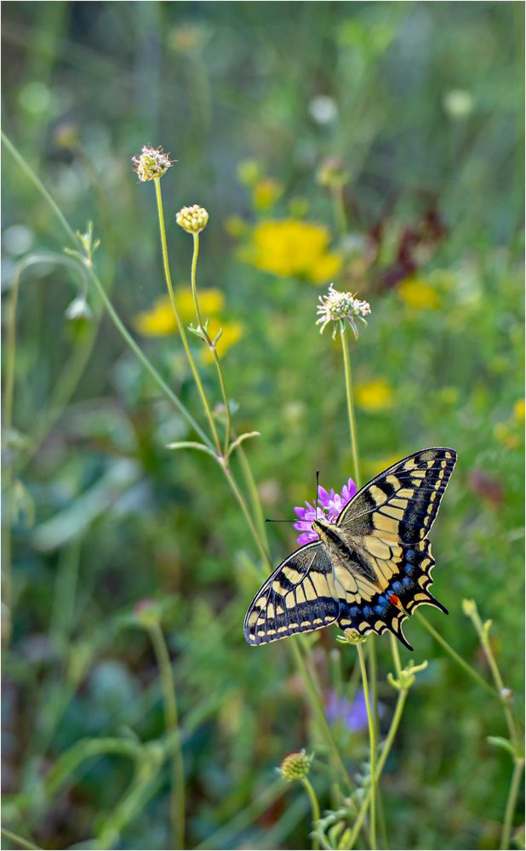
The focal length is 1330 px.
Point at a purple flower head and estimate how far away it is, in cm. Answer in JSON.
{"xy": [323, 510], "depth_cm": 36.2}
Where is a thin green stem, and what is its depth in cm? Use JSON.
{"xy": [179, 320], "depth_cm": 31.7}
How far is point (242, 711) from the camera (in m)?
0.483
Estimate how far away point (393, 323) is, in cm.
52.6
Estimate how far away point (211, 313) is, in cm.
51.8
